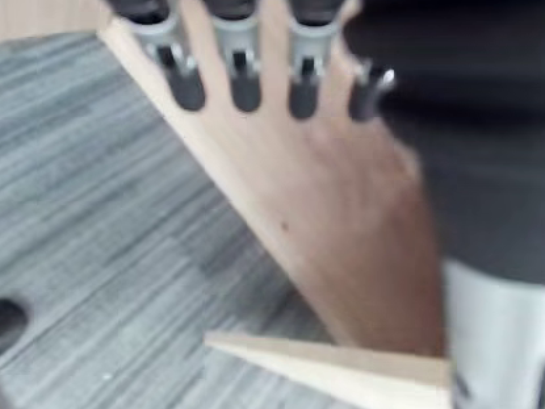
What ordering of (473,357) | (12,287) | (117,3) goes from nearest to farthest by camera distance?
(473,357)
(117,3)
(12,287)

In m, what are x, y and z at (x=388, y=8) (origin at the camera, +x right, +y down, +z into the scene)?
(0.014, -0.023, 0.046)

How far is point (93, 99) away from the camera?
0.604m

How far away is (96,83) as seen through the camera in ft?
2.004

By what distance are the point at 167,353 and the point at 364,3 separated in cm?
61.1

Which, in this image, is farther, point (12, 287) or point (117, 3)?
point (12, 287)

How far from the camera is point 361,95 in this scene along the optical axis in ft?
0.410

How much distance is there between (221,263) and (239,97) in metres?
0.511

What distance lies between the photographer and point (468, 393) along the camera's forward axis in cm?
6.2

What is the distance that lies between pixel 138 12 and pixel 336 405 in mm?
745

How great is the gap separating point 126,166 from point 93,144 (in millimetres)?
54

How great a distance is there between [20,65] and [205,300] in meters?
0.423

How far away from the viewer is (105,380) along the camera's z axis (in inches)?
21.45

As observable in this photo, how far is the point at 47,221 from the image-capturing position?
0.547 metres

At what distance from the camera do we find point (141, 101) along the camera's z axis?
64.0cm

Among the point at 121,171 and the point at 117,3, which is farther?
the point at 121,171

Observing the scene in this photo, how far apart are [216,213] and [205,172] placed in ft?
0.231

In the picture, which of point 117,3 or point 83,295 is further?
point 83,295

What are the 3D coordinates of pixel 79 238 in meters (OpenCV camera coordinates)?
(-0.262, 0.046, 0.561)

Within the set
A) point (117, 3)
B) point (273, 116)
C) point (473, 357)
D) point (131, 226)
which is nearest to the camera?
point (473, 357)

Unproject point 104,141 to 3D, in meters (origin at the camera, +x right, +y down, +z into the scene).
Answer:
(-0.248, -0.094, 0.601)

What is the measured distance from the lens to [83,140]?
0.587 metres

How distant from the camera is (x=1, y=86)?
54.8 centimetres
